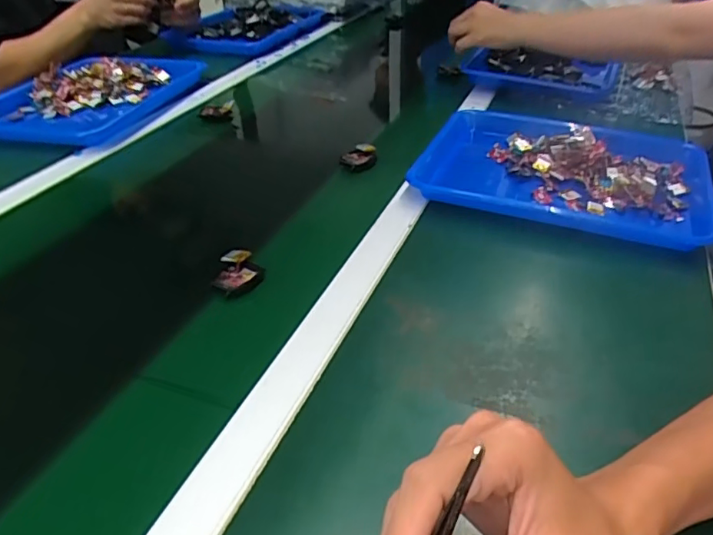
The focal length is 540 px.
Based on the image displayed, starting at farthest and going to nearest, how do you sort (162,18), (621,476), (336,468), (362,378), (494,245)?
1. (162,18)
2. (494,245)
3. (362,378)
4. (336,468)
5. (621,476)

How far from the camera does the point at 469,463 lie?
20.8cm

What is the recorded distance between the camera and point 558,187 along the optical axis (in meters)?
0.61

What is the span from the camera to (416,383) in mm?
405

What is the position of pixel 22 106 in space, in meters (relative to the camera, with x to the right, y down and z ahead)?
(-0.501, -0.243, 0.857)

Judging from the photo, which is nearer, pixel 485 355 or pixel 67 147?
pixel 485 355

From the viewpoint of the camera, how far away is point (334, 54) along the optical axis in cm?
131.7

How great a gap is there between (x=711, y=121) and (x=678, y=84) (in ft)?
3.81

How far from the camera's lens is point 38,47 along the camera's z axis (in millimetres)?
1035

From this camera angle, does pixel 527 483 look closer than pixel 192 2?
Yes

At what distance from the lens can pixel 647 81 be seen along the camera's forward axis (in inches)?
35.52

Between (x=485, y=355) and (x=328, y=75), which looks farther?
(x=328, y=75)

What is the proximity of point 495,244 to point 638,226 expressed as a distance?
0.15m

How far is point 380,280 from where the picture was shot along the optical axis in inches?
19.67

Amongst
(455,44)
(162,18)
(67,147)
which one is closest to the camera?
(67,147)

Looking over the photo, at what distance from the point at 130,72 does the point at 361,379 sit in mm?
792

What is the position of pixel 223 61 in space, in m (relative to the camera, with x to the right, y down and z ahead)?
(-0.257, -0.404, 1.080)

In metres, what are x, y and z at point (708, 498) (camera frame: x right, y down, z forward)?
(0.189, 0.124, 0.275)

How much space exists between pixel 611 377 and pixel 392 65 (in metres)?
1.38

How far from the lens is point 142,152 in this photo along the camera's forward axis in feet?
2.39

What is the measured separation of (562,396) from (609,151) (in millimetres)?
378

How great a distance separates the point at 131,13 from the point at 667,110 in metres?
0.95

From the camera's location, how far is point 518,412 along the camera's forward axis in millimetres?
383
